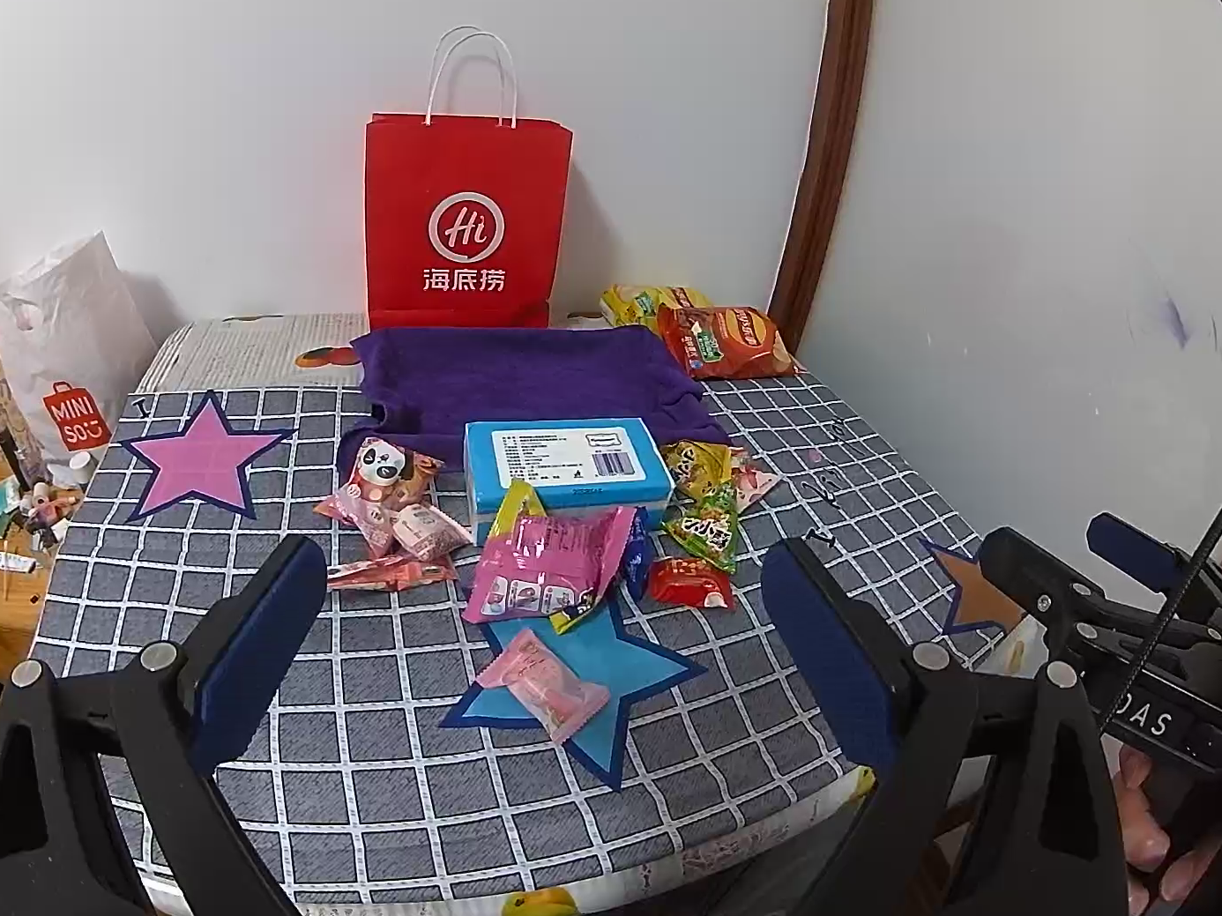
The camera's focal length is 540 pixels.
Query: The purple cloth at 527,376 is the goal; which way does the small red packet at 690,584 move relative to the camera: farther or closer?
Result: farther
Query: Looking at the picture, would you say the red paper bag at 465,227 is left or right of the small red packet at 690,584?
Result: left
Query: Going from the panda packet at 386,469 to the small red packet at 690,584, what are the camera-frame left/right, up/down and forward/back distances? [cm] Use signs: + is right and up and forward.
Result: [22.4, -8.3, -1.8]
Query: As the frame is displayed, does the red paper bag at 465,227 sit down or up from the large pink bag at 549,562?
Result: up
